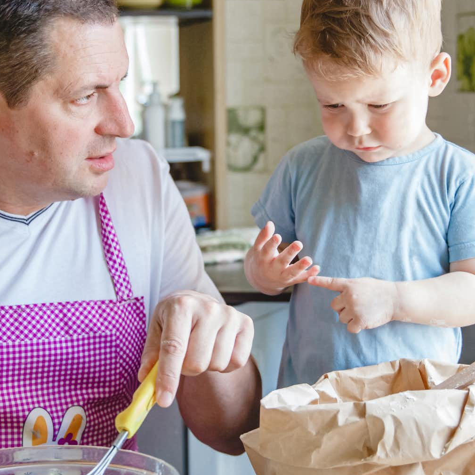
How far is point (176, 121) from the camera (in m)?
2.904
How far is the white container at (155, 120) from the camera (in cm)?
287.9
